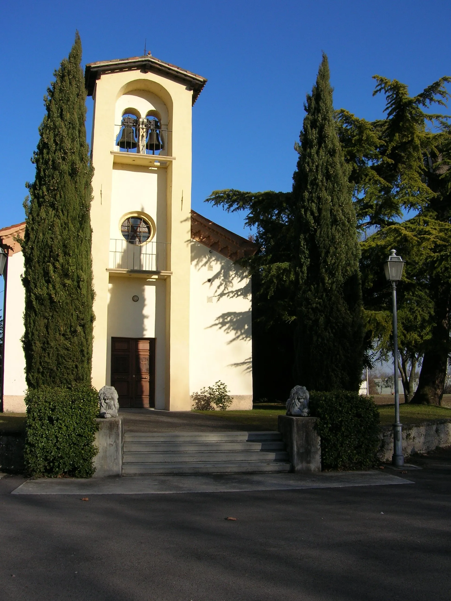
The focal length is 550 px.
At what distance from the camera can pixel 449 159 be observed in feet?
63.5

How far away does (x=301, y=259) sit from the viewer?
1181 centimetres

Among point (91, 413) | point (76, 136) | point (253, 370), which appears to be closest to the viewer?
point (91, 413)

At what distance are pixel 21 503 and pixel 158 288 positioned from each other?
11689 mm

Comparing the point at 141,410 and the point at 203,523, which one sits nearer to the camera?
the point at 203,523

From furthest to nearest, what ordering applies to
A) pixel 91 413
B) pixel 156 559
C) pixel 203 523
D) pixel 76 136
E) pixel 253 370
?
pixel 253 370
pixel 76 136
pixel 91 413
pixel 203 523
pixel 156 559

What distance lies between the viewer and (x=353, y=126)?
63.4 feet

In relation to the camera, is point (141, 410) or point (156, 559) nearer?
point (156, 559)

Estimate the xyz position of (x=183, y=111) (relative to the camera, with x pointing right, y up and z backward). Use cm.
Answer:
(-145, 648, -1897)

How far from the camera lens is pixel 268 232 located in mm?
18812

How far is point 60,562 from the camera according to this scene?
5.20 m

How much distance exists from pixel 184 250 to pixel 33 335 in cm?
853

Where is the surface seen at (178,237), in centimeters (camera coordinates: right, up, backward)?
(-157, 210, -1841)

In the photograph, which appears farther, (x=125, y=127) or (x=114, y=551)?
(x=125, y=127)

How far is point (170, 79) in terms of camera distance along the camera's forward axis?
19000 millimetres

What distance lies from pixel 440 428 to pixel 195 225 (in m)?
10.2

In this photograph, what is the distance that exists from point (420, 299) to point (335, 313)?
7.76 m

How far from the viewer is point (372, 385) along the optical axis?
65562 mm

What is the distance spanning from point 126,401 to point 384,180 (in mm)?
11715

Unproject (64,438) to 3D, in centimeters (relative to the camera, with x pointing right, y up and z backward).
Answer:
(-274, -234, -943)

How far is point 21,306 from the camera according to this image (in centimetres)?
1781

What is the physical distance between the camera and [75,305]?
35.4ft

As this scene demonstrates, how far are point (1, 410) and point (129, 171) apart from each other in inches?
351
